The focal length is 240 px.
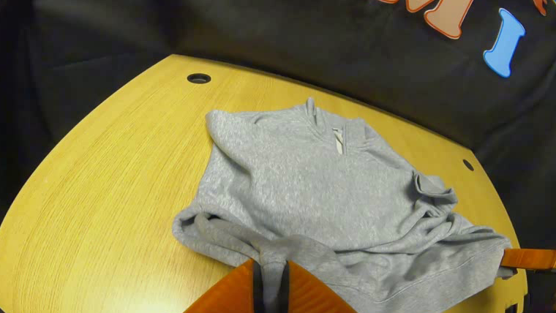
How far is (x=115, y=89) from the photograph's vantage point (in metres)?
0.471

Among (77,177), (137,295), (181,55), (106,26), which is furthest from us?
(181,55)

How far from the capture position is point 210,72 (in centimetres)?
50.5

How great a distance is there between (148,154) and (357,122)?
38.9 centimetres

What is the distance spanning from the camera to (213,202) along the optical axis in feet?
0.792

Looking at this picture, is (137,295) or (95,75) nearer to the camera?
(137,295)

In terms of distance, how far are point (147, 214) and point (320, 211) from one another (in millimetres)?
193

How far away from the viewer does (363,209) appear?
27.5cm

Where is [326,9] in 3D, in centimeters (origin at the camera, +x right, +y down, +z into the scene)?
(10.0, -34.5, 38.7)

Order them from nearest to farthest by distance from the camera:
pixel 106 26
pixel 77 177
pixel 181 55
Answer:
pixel 77 177, pixel 106 26, pixel 181 55

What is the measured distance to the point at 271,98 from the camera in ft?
1.582

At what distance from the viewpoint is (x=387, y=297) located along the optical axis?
18.6 centimetres

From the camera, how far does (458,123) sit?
1.837 ft

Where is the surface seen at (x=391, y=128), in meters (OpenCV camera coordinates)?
(0.289, -0.085, 0.548)

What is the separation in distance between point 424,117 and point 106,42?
3.010 ft

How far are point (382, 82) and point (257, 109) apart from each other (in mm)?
350

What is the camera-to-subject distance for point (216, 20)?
0.442 m

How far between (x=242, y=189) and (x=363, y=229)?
148 mm

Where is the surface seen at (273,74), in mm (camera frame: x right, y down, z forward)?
(-12, -244, 577)

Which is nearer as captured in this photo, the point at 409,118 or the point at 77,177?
the point at 77,177

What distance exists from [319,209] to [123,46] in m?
0.654

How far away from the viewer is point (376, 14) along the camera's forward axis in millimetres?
384

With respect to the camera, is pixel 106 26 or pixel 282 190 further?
pixel 106 26
